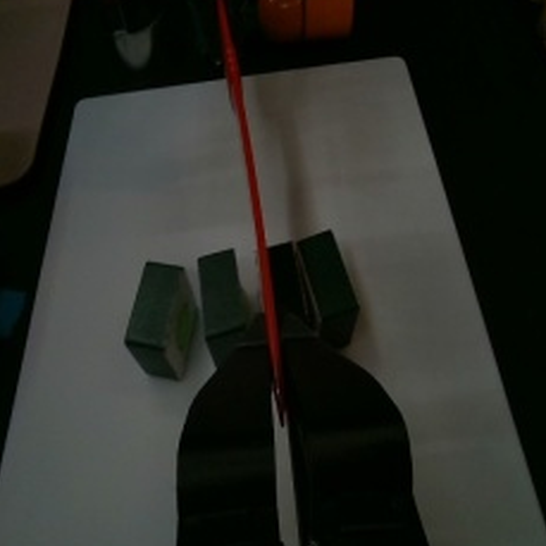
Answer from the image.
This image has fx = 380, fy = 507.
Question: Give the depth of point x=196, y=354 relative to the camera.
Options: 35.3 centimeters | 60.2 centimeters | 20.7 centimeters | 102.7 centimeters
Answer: 20.7 centimeters

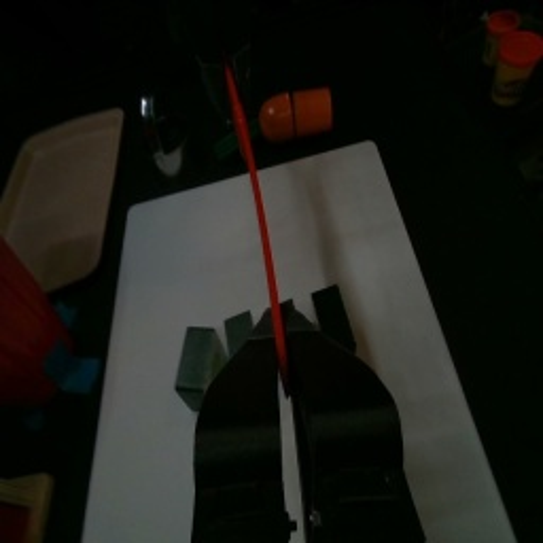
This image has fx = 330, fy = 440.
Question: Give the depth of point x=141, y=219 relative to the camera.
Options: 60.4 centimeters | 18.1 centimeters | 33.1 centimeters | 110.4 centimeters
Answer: 33.1 centimeters

